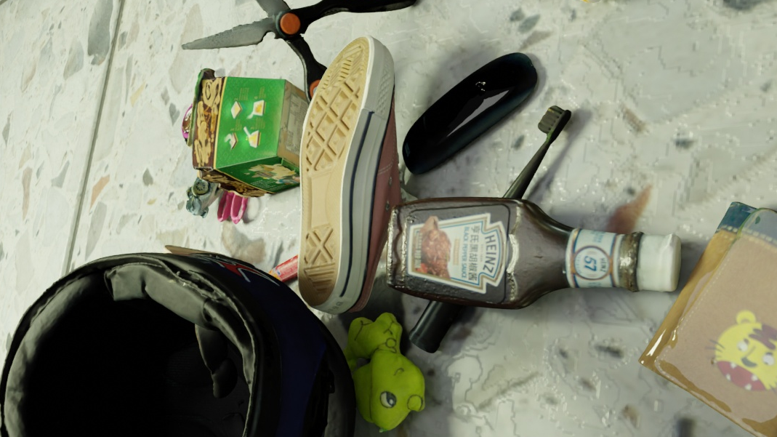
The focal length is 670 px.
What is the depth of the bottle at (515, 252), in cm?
46.7
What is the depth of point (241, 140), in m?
0.638
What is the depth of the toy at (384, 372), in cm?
56.7
